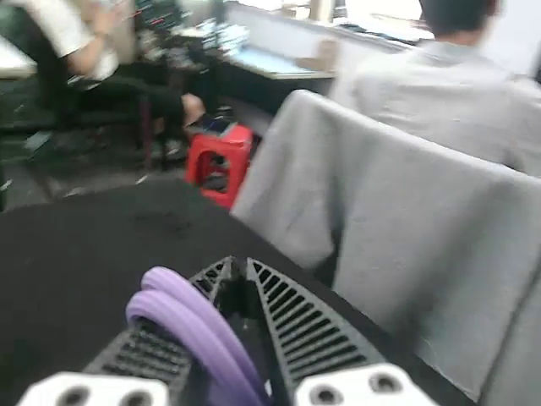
Query: What's the 3D distance the spot at (90, 176) to the spot at (298, 190)?
Result: approx 1.658 m
Query: Distance of the spot at (111, 265) from the lens?
Result: Around 0.559 m.
Query: At what distance from the camera does the spot at (478, 200) appear?
Result: Approximately 0.537 m.
